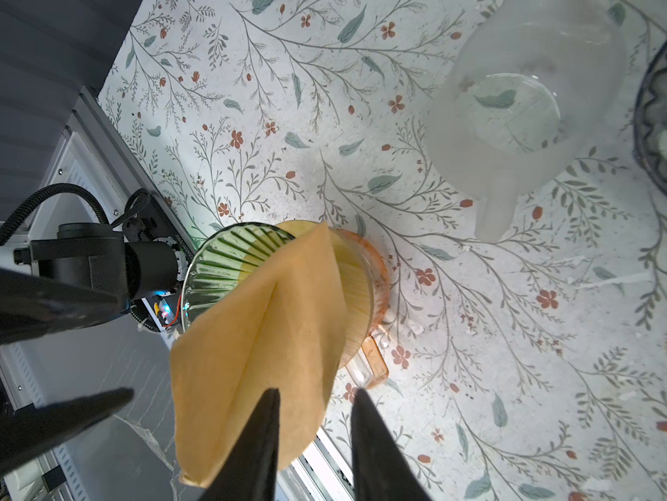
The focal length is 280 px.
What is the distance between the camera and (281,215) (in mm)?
302

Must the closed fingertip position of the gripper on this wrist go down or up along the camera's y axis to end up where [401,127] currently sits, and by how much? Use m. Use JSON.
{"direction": "up", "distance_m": 0.152}

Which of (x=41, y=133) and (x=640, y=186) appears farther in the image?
(x=41, y=133)

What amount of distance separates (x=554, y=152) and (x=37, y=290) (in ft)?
0.965

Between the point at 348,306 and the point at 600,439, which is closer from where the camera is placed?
the point at 348,306

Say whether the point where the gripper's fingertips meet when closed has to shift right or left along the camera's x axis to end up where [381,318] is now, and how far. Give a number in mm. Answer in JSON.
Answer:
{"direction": "right", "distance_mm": 50}

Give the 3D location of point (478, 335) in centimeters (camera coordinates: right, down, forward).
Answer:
(12.1, 6.6, 24.4)

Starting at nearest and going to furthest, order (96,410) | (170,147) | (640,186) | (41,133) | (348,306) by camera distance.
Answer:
(96,410)
(348,306)
(640,186)
(170,147)
(41,133)

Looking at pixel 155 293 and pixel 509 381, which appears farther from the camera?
pixel 155 293

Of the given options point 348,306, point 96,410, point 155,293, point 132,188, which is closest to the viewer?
point 96,410

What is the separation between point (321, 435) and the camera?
30.0 cm

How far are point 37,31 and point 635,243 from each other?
2.156ft

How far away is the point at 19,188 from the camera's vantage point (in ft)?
1.451

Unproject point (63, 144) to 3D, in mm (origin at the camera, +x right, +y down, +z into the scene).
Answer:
(-446, -164, 432)

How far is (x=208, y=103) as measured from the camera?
1.066 ft

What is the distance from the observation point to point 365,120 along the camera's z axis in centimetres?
26.5

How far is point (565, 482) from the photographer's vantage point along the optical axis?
0.231 meters

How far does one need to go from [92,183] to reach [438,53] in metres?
0.495

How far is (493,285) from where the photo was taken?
0.238 metres

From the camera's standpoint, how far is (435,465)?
0.862 ft

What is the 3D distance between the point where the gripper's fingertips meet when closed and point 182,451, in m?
0.062

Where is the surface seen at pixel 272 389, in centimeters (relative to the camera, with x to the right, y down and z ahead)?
(-2.0, 4.2, 9.1)

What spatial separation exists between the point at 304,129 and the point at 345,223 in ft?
0.329

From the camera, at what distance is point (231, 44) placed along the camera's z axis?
0.309 m

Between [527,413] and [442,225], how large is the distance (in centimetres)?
15.5

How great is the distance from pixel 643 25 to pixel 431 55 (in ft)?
0.434

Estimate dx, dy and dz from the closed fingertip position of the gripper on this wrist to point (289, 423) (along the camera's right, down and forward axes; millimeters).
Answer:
(-10, 15, 15)
